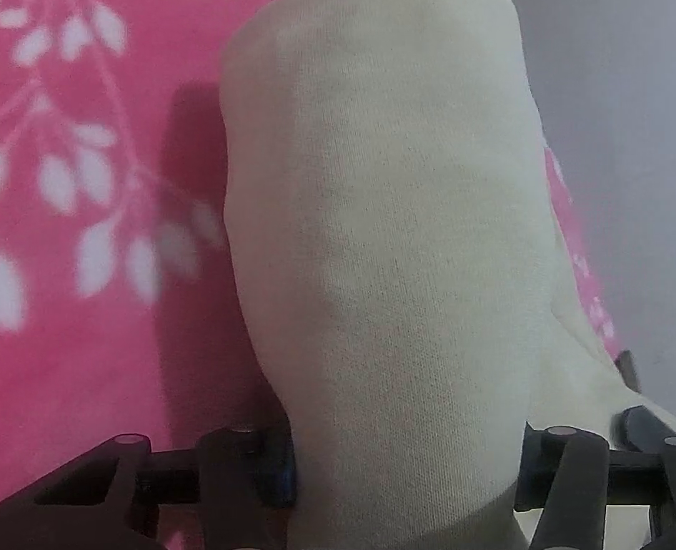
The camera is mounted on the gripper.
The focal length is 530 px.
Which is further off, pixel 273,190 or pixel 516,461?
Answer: Pixel 273,190.
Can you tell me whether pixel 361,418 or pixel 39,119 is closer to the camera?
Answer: It looks like pixel 361,418 is nearer.
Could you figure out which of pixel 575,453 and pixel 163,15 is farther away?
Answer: pixel 163,15
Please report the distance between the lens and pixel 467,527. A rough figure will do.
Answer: 99 millimeters or so.
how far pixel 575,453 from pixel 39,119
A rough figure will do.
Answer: Close to 160 millimeters.
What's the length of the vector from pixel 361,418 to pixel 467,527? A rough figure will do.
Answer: It comes to 32 millimeters.
